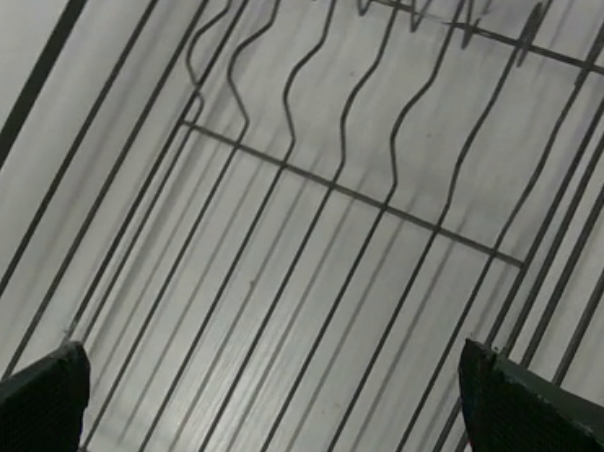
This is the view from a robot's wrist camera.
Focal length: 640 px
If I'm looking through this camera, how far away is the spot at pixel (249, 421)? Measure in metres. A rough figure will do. 0.34 m.
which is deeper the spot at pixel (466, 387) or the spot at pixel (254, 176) The spot at pixel (254, 176).
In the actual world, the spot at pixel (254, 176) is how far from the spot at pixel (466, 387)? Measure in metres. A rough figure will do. 0.25 m.
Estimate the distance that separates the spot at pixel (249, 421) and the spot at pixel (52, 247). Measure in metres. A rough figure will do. 0.17 m.
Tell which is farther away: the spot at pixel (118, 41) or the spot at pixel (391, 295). The spot at pixel (118, 41).
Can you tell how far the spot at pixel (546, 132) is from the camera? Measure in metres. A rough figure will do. 0.35 m.
